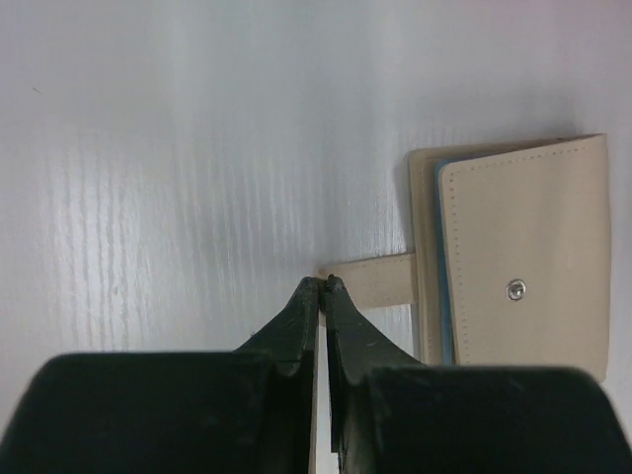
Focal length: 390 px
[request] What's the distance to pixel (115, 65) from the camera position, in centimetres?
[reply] About 14 cm from the camera.
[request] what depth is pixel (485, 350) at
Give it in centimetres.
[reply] 15 cm from the camera.
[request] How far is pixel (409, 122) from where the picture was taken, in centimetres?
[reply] It's 15 cm away.
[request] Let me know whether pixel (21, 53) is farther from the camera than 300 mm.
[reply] nope
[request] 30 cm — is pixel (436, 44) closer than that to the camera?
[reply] yep
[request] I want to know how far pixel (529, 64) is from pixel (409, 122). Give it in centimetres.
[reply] It's about 5 cm.
